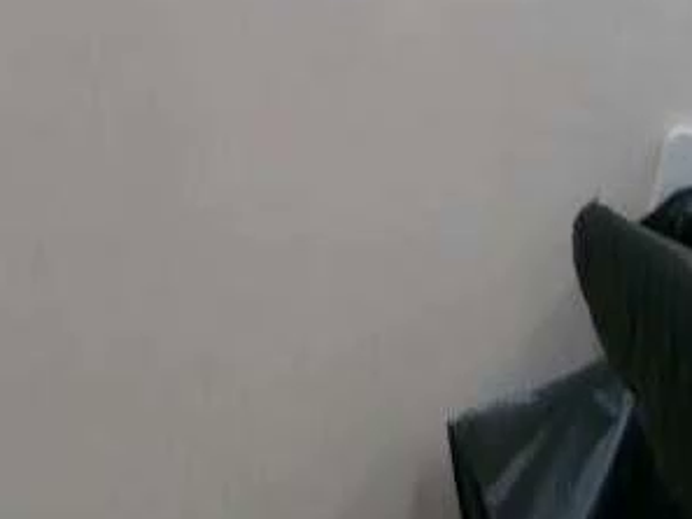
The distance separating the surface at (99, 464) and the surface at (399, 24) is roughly 10.3 in.
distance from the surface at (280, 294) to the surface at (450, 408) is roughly 4.5 in
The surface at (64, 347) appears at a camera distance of 16.6 in.
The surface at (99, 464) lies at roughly 17.0 in from the camera.
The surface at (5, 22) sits 15.6 in from the camera.
